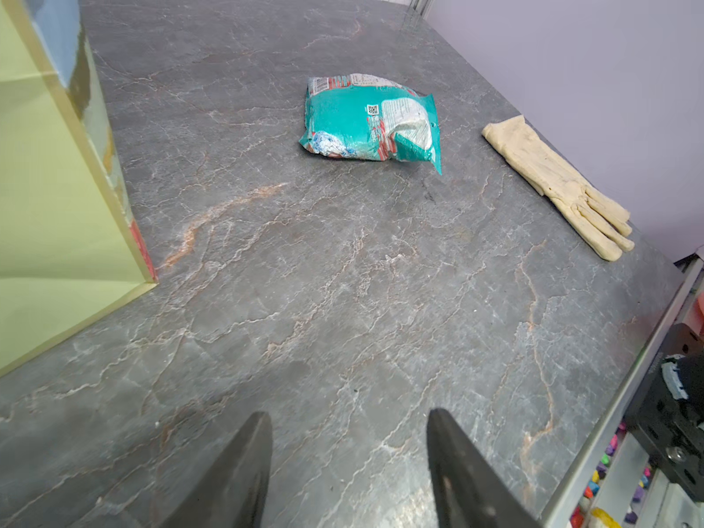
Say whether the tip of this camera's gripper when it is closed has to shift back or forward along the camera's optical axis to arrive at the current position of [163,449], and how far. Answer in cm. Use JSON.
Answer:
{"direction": "forward", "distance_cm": 5.9}

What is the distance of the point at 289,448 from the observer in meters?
0.173

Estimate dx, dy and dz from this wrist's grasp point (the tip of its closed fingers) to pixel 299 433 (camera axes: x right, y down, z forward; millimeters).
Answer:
(-28, 45, 84)

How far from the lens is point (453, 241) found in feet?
1.023

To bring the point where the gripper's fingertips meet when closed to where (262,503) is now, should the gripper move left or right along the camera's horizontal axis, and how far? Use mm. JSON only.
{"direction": "left", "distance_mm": 23}

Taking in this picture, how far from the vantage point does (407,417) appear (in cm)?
20.5

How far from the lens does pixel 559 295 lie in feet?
1.070

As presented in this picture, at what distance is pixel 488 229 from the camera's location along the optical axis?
1.122ft

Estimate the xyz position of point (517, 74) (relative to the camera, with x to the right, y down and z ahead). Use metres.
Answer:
(0.339, -0.366, 0.616)

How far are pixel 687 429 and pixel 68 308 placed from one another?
0.472 metres

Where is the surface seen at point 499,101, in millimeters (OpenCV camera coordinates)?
(270, -279, 549)

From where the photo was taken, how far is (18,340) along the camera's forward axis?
0.462 ft

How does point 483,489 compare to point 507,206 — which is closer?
point 483,489

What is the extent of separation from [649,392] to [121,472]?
0.417 metres

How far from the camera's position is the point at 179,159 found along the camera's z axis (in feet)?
0.810

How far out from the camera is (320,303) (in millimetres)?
225

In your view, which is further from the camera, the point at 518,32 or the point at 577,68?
the point at 518,32

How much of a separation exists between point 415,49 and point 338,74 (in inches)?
9.17

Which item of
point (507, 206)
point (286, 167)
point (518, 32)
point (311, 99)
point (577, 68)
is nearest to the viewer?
point (286, 167)

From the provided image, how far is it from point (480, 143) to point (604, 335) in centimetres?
27.6

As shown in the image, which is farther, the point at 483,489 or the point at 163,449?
the point at 163,449

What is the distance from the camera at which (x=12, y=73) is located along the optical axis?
0.269ft

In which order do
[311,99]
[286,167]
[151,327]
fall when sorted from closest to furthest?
[151,327]
[286,167]
[311,99]

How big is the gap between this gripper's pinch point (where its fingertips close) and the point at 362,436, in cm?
10.9

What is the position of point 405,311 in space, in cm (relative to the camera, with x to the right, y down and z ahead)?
(4.4, 3.7, 24.8)

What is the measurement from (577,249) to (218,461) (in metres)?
0.451

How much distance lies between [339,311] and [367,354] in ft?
0.118
